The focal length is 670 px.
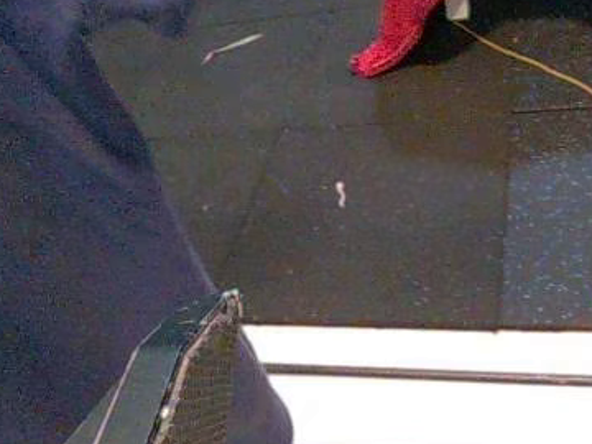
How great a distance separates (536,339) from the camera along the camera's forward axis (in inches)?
32.14

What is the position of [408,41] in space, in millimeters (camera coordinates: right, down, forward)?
(210, -332, 1202)

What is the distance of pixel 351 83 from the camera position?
1.27 meters

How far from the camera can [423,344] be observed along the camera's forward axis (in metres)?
0.87

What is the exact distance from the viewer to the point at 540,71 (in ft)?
3.67

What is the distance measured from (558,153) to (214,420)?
99.6 centimetres

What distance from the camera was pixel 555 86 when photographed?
3.556ft

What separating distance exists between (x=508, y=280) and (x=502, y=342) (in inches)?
3.62

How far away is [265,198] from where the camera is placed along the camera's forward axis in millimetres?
1141

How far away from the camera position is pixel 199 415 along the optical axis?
88 millimetres

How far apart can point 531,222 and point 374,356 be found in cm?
29.8

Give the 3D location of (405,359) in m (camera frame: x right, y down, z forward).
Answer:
(0.146, 0.181, 0.862)

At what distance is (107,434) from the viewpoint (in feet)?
0.25

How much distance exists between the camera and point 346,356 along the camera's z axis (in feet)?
2.94

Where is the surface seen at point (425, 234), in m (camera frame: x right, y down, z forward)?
(0.195, 0.019, 0.977)
